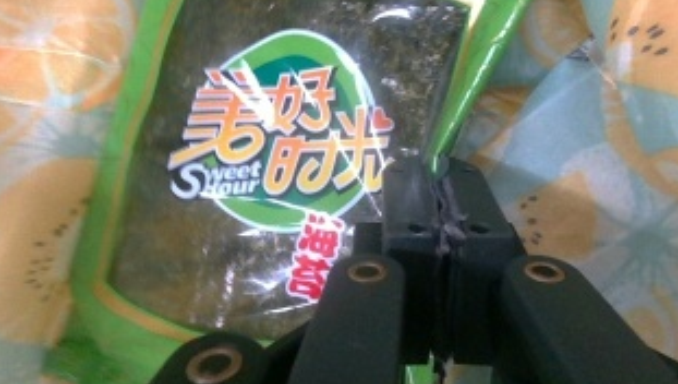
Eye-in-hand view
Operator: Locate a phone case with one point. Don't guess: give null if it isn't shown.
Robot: null
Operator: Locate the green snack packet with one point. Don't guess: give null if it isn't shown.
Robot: <269, 134>
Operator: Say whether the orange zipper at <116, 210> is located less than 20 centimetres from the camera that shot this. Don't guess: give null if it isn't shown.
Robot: null
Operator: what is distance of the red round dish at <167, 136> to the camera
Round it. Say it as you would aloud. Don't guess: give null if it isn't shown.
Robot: null
